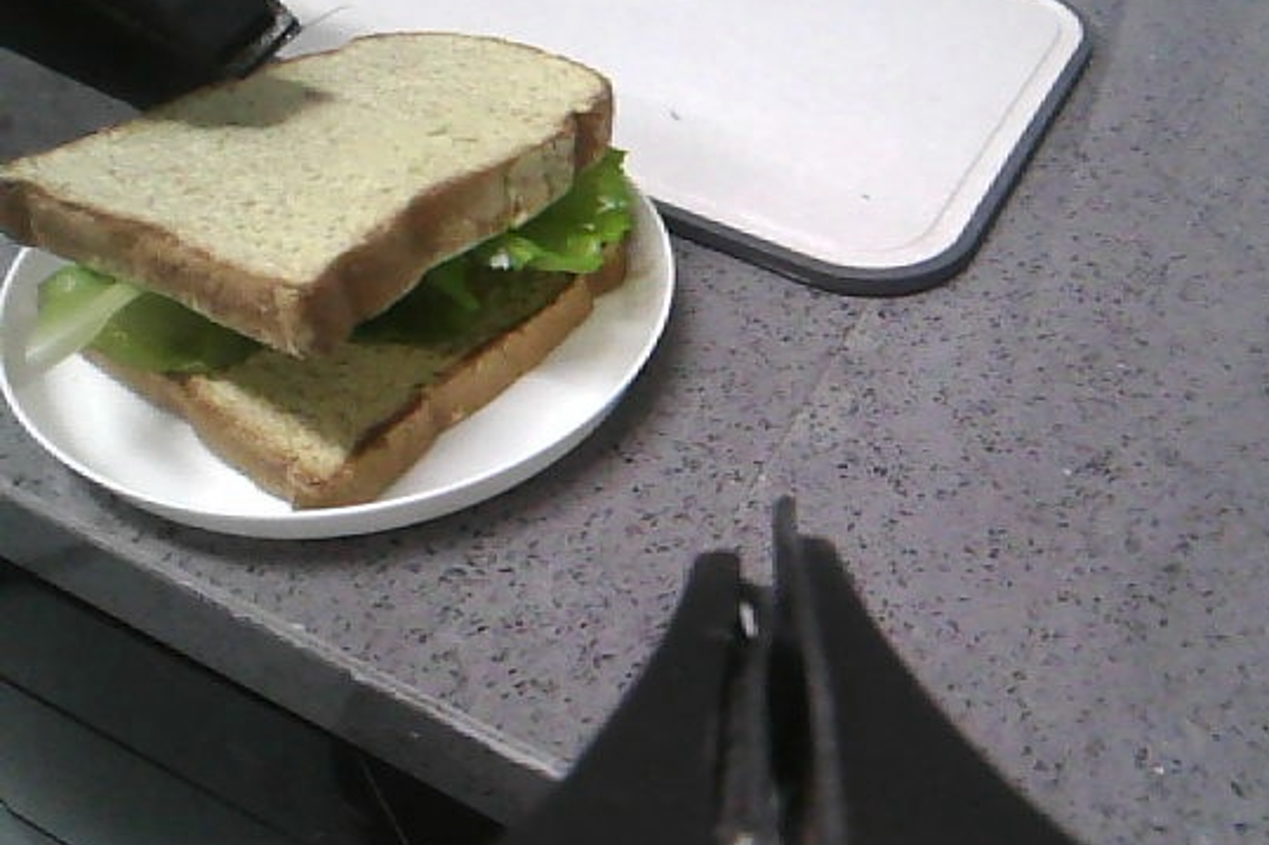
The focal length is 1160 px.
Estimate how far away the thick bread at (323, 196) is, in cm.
29.6
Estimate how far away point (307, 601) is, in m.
0.279
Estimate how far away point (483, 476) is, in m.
0.284
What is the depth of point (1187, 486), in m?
0.331
